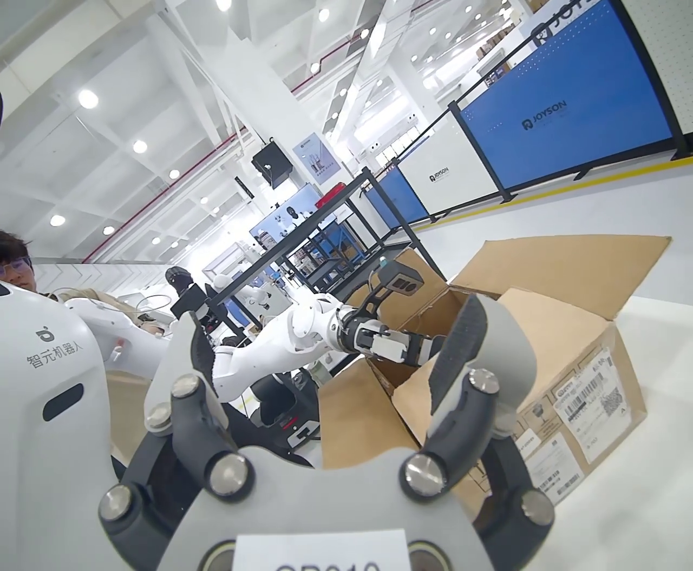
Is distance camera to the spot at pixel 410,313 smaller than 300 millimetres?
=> No.
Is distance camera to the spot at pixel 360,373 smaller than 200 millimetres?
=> No.
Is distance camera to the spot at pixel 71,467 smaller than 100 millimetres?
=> No.
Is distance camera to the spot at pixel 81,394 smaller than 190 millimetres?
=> No.
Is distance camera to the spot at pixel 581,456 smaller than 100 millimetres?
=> No.
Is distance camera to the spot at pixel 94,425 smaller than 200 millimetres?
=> No.
